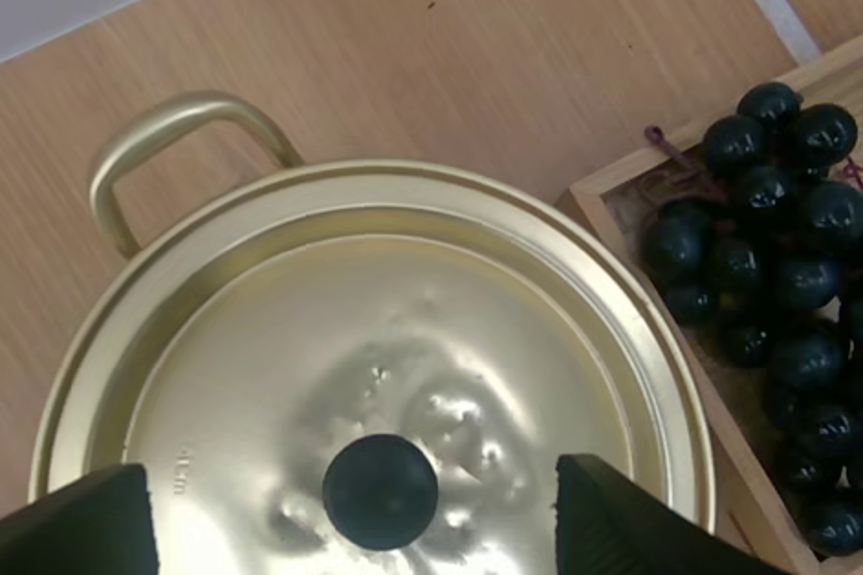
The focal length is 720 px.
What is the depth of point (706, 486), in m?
0.19
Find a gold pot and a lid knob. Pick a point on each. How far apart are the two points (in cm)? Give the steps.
Gold pot: at (339, 303), depth ≈ 18.8 cm
Lid knob: at (380, 489), depth ≈ 15.3 cm
Difference in the image plane ≈ 4.4 cm
Depth difference = 18.8 - 15.3 = 3.5 cm
Distance = √(difference in the image plane² + depth difference²) = √(4.4² + 3.5²) = 5.6 cm
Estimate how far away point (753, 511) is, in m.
0.24
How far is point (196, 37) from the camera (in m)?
0.27
